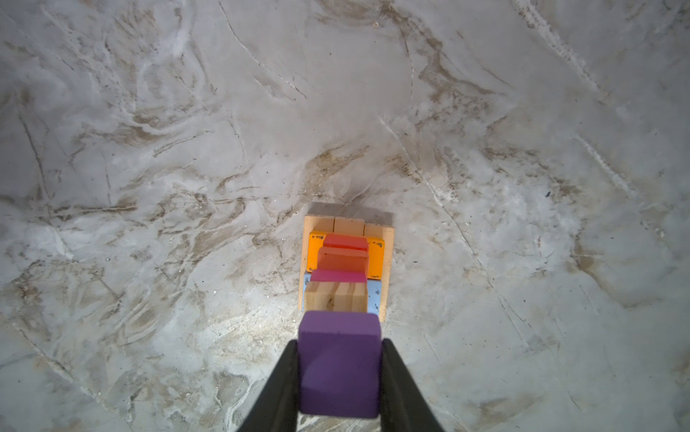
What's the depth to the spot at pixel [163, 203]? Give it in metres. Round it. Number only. 0.22
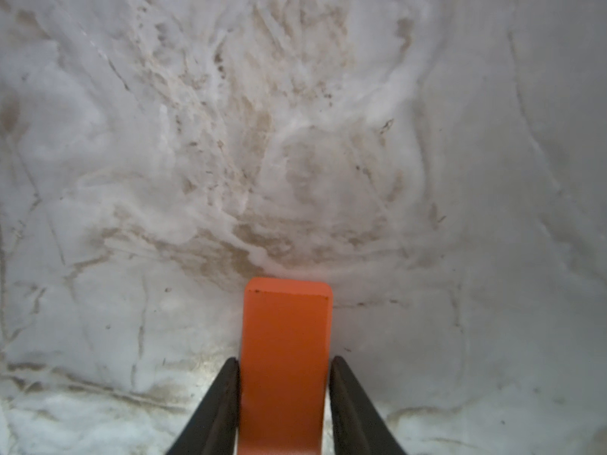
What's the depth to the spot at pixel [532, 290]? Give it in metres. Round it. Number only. 0.10
